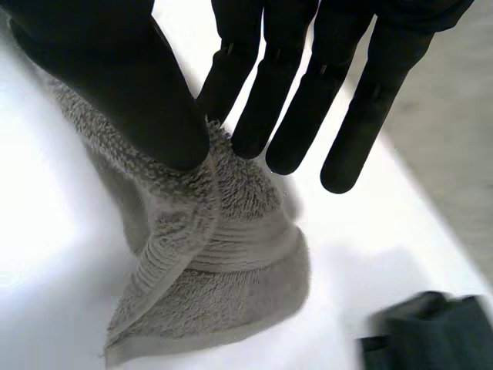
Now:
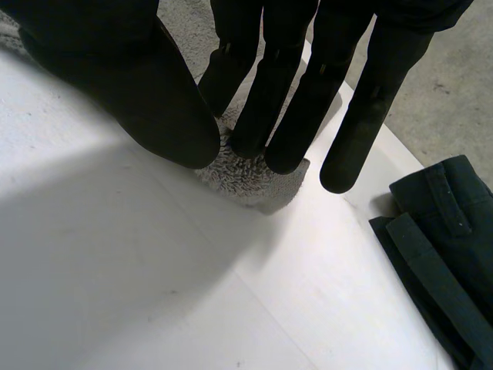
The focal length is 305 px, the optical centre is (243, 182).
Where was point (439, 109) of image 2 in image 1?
[492, 208]
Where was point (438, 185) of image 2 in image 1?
[408, 339]
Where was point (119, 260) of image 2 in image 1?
out of view
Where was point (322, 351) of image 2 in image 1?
out of view
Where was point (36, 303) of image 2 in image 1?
out of view
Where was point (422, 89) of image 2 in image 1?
[476, 185]
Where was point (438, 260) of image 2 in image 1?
out of view
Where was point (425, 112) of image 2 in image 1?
[476, 208]
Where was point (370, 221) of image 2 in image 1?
[357, 340]
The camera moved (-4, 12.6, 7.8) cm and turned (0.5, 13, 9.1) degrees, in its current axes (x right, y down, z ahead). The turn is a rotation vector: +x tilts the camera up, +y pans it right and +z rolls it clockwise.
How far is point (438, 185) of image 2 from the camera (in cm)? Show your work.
Match in image 1: (408, 339)
Lens distortion: small
Corrected for the turn = (408, 339) rotated by (-0.5, -13, -9.1) degrees = (348, 307)
Disparity in y = 307 - 185 = 122 px
Pixels from centre = 307 - 182 = 125 px
Depth = (focal length × move down - pixels from centre × move ahead) / disparity = (305 × 12.6 - 125 × 7.8) / 122 = (3843 - 975) / 122 = 2868 / 122 = 23.5 cm
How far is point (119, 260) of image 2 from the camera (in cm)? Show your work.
Match in image 1: out of view, so can't triangulate
Estimated depth ≈ 11.9 cm
